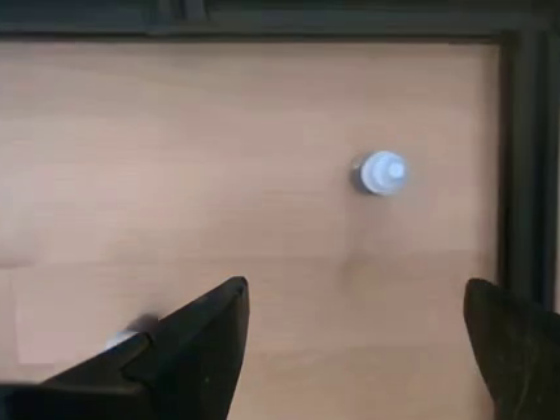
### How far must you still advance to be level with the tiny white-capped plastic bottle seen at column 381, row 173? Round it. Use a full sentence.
Along the gripper's pointing direction, the tiny white-capped plastic bottle seen at column 381, row 173 lies ahead of the fingertips by 7 cm.

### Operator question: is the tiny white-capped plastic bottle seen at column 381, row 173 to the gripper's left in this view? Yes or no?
no

